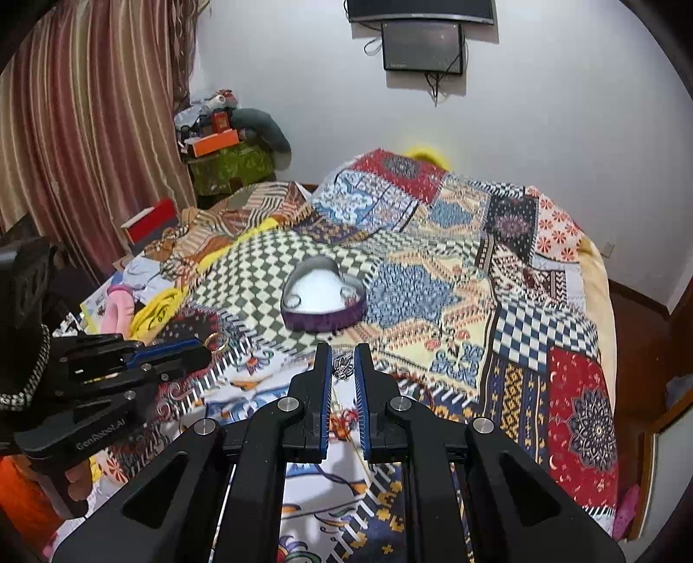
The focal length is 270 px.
the tin at pixel (323, 321) distance to camera (centimetres): 30.2
the tin at pixel (323, 321) width (real) (centimetres): 10.4
